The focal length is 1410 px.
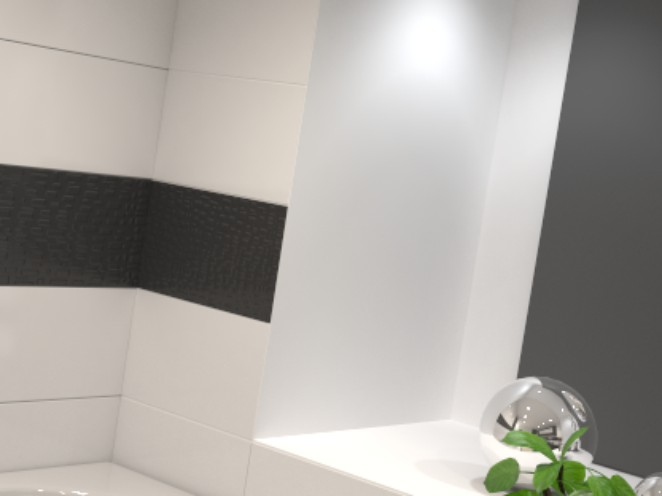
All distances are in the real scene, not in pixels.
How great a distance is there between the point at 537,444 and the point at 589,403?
3.80ft

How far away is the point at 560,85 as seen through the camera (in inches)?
150

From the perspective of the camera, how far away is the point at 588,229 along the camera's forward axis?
3.72m

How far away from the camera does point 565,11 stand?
3.81 m

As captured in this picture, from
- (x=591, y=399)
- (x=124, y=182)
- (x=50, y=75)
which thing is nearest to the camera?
(x=50, y=75)

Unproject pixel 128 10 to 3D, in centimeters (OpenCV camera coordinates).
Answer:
(-49, -58, 338)

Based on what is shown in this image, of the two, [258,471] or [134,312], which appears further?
[134,312]

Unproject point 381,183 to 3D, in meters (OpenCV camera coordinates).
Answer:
(0.12, -0.16, 3.54)

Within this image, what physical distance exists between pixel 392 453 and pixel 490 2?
1242 mm

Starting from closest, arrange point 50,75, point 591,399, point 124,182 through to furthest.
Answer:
point 50,75 → point 124,182 → point 591,399

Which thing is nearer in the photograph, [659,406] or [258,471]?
[258,471]

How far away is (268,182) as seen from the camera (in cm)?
331

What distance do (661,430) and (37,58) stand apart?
1.78 meters

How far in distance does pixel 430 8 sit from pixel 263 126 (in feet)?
1.90

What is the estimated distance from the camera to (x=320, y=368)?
348 centimetres

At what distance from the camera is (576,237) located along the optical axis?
374 cm

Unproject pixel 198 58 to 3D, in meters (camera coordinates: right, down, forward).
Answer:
(-0.33, -0.47, 3.46)

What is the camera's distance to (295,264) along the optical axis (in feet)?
10.9

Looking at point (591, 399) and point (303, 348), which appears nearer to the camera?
point (303, 348)

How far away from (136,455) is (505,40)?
4.90 ft

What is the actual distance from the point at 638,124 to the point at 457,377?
866mm

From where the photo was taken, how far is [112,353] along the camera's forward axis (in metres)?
3.54

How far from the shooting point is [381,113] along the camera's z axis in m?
3.49
